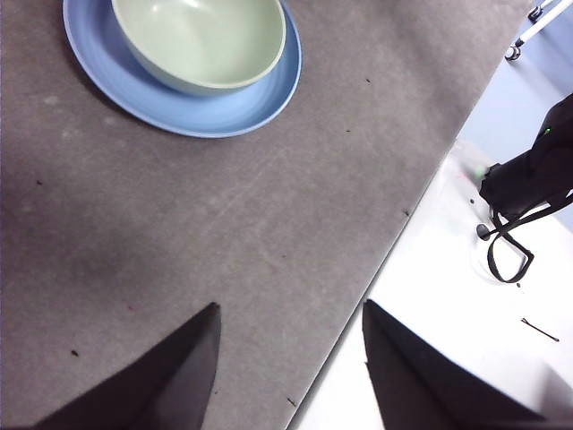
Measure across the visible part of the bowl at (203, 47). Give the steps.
Physical span: about 13.2 cm
Edge pixels: (129, 47), (283, 47)
Span in pixels = 283 - 129 = 154 px
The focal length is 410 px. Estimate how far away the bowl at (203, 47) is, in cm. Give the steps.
Distance from the camera = focal length * physical span / span in pixels = 410 * 13.2 / 154 = 35.1 cm
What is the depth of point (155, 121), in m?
0.33
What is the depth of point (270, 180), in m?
0.37
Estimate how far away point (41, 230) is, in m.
0.28
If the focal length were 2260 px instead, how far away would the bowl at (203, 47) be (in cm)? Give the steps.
Distance from the camera = focal length * physical span / span in pixels = 2260 * 13.2 / 154 = 193.7 cm
